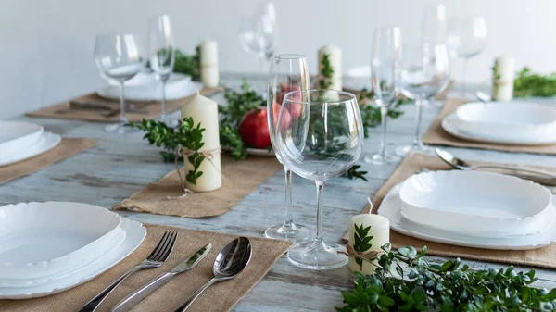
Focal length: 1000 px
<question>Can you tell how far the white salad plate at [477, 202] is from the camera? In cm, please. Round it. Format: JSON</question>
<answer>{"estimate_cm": 136}</answer>
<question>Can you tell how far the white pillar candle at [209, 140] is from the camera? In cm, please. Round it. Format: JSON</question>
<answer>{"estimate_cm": 147}</answer>
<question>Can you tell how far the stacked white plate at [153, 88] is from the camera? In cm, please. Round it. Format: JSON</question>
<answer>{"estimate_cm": 208}</answer>
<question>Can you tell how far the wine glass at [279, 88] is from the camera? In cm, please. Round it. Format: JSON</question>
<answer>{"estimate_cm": 129}</answer>
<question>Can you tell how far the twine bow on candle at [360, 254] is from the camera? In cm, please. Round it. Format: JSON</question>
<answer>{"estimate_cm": 116}</answer>
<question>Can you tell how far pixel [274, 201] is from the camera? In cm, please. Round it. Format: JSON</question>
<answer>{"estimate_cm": 142}</answer>
